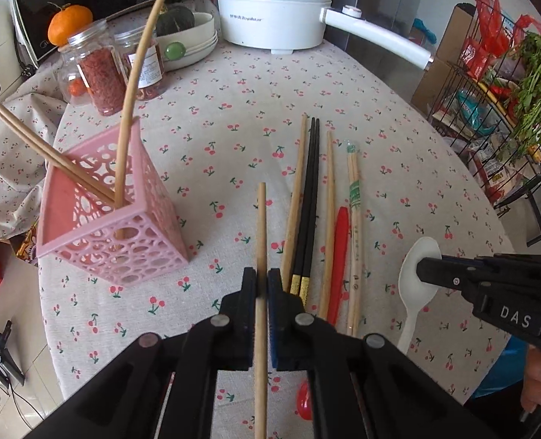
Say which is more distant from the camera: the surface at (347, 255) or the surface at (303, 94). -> the surface at (303, 94)
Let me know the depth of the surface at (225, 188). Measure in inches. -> About 8.5 in.
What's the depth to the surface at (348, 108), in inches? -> Approximately 11.5 in.
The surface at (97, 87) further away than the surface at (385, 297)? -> yes
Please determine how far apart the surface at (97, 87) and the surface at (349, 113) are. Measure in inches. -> ~14.1 in
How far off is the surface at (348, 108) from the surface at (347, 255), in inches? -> Looks like 8.6 in.
